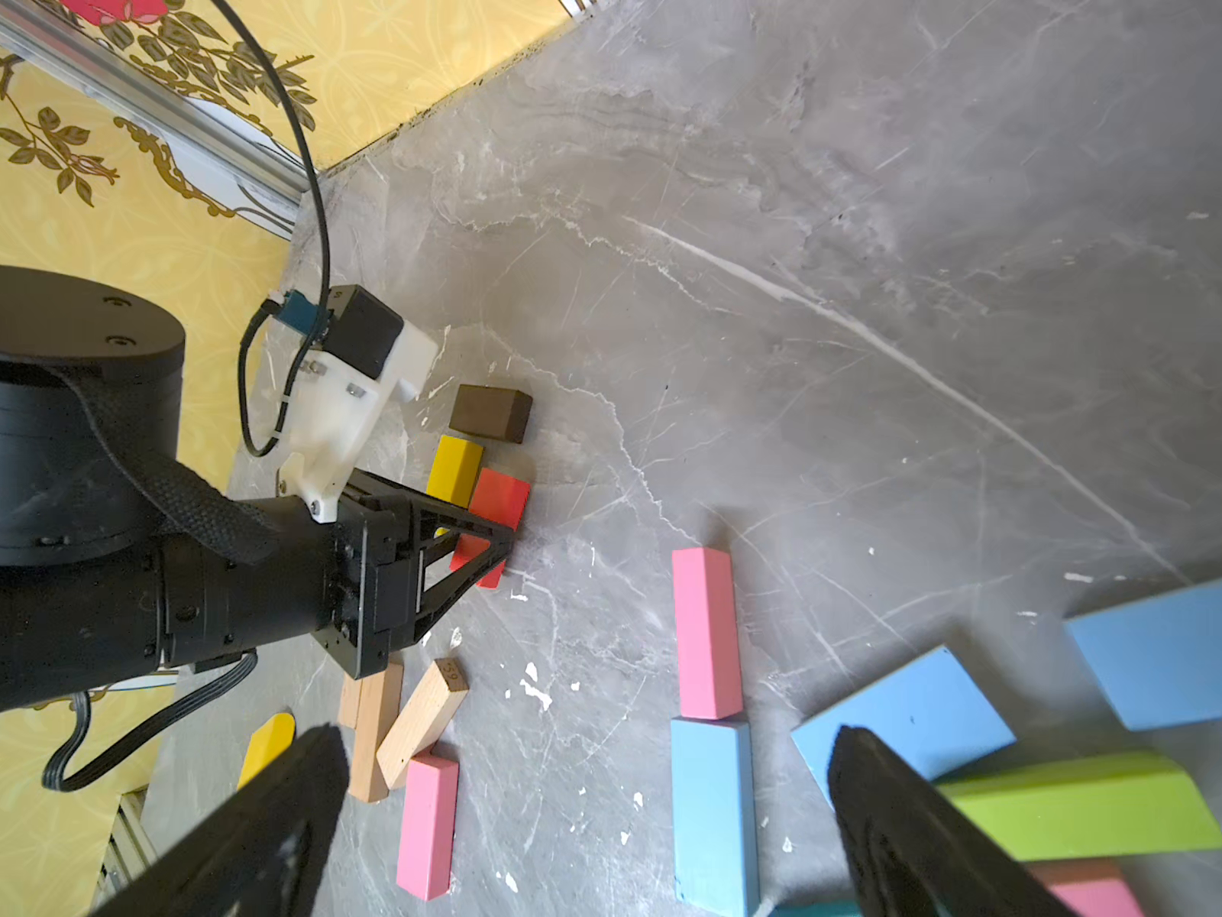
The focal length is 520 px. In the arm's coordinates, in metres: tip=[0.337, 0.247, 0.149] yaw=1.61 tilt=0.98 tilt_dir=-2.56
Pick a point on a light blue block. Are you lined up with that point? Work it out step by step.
Light blue block: at (716, 848)
Where the gripper would land, going straight down: (798, 701)
Gap right in the picture ≈ -0.032 m
Gap up in the picture ≈ -0.049 m
Picture right, in the arm's axes = (cos(yaw), sin(yaw)) = (cos(1.61), sin(1.61)) = (-0.039, 0.999)
Picture up, in the arm's axes = (-sin(yaw), cos(yaw)) = (-0.999, -0.039)
Move = gap right * picture right + gap up * picture up = -0.032 * (-0.039, 0.999) + (-0.049) * (-0.999, -0.039) = (0.050, -0.030) m
New position = tip + move = (0.337, 0.247) + (0.050, -0.030) = (0.387, 0.217) m
Distance to move = sqrt(0.050^2 + (-0.030)^2) = 0.058 m
Lined up (within 0.02 m)? 0.058 >= 0.02, so no
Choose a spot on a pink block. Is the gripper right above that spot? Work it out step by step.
Pink block: at (710, 685)
Where the gripper would land, going straight down: (798, 701)
Gap right in the picture ≈ -0.023 m
Gap up in the picture ≈ 0.005 m
Picture right, in the arm's axes = (cos(yaw), sin(yaw)) = (cos(1.61), sin(1.61)) = (-0.039, 0.999)
Picture up, in the arm's axes = (-sin(yaw), cos(yaw)) = (-0.999, -0.039)
Move = gap right * picture right + gap up * picture up = -0.023 * (-0.039, 0.999) + 0.005 * (-0.999, -0.039) = (-0.004, -0.023) m
New position = tip + move = (0.337, 0.247) + (-0.004, -0.023) = (0.333, 0.224) m
Distance to move = sqrt((-0.004)^2 + (-0.023)^2) = 0.023 m
Lined up (within 0.02 m)? 0.023 >= 0.02, so no
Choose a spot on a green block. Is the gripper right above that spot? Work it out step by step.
Green block: at (1113, 804)
Where the gripper would land, going straight down: (798, 701)
Gap right in the picture ≈ 0.081 m
Gap up in the picture ≈ -0.016 m
Picture right, in the arm's axes = (cos(yaw), sin(yaw)) = (cos(1.61), sin(1.61)) = (-0.039, 0.999)
Picture up, in the arm's axes = (-sin(yaw), cos(yaw)) = (-0.999, -0.039)
Move = gap right * picture right + gap up * picture up = 0.081 * (-0.039, 0.999) + (-0.016) * (-0.999, -0.039) = (0.013, 0.082) m
New position = tip + move = (0.337, 0.247) + (0.013, 0.082) = (0.350, 0.329) m
Distance to move = sqrt(0.013^2 + 0.082^2) = 0.083 m
Lined up (within 0.02 m)? 0.083 >= 0.02, so no
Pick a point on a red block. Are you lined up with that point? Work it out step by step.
Red block: at (502, 494)
Where the gripper would land, going straight down: (798, 701)
Gap right in the picture ≈ -0.149 m
Gap up in the picture ≈ 0.096 m
Picture right, in the arm's axes = (cos(yaw), sin(yaw)) = (cos(1.61), sin(1.61)) = (-0.039, 0.999)
Picture up, in the arm's axes = (-sin(yaw), cos(yaw)) = (-0.999, -0.039)
Move = gap right * picture right + gap up * picture up = -0.149 * (-0.039, 0.999) + 0.096 * (-0.999, -0.039) = (-0.090, -0.153) m
New position = tip + move = (0.337, 0.247) + (-0.090, -0.153) = (0.247, 0.094) m
Distance to move = sqrt((-0.090)^2 + (-0.153)^2) = 0.178 m
Lined up (within 0.02 m)? 0.178 >= 0.02, so no
